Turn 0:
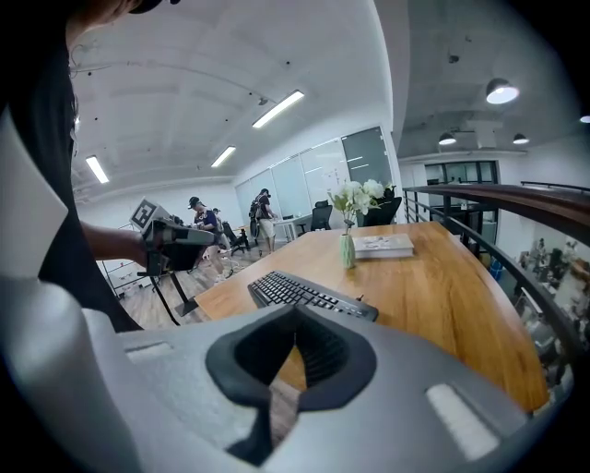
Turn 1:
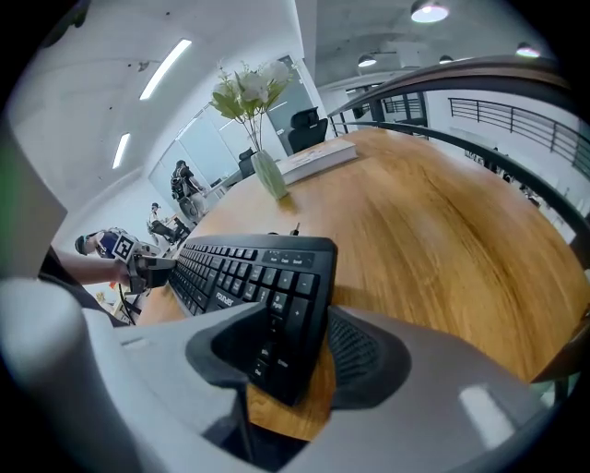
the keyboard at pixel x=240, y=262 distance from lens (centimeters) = 13
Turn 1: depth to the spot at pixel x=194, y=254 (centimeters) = 19
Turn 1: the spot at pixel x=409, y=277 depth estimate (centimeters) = 10
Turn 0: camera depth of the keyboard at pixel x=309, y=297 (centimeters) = 33
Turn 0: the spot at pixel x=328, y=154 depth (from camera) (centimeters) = 297
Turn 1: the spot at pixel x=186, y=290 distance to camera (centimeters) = 15
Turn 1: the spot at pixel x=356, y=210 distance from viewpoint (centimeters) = 20
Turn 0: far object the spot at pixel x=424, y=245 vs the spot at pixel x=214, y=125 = spot at pixel x=214, y=125
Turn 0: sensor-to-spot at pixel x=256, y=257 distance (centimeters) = 345
